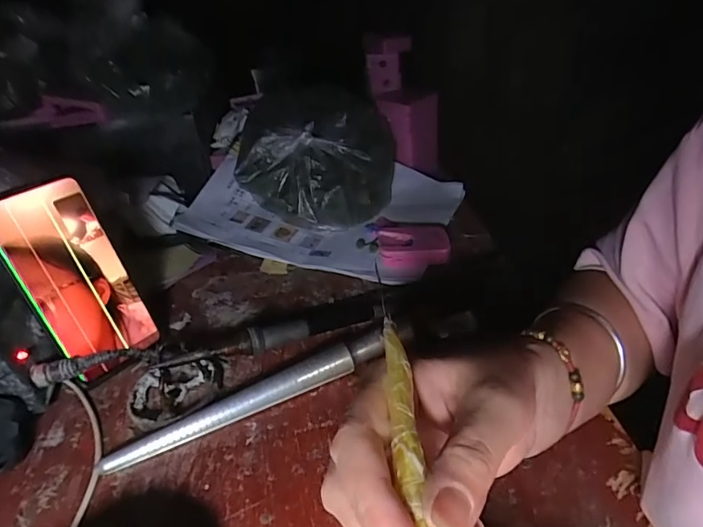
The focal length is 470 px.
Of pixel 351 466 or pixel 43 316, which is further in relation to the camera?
pixel 43 316

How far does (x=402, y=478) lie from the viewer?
159 mm

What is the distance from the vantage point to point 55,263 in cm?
35.2

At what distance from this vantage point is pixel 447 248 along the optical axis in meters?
0.476

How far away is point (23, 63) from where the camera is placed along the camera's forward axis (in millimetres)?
512

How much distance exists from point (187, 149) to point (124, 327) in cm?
24.7

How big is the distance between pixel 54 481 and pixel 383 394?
26.4cm

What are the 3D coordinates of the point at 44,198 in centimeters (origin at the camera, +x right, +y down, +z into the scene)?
(-22.6, -4.8, 34.2)

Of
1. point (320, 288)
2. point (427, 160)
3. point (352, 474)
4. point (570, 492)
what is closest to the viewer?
point (352, 474)

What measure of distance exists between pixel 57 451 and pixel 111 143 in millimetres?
340

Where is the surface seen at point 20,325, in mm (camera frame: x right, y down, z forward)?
(-251, 47, 351)

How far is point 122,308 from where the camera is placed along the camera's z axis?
1.269 ft

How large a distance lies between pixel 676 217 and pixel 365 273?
0.269 metres

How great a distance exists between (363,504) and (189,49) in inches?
19.83

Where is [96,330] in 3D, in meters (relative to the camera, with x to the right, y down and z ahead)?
(-0.205, 0.054, 0.373)

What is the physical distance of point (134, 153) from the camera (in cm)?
53.8

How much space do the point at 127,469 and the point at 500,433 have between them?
264 millimetres

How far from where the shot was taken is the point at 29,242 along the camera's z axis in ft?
1.114

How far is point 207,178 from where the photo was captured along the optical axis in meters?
0.579

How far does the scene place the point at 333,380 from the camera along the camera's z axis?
1.197 feet

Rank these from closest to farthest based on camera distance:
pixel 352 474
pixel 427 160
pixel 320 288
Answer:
pixel 352 474
pixel 320 288
pixel 427 160

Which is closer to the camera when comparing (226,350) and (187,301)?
(226,350)
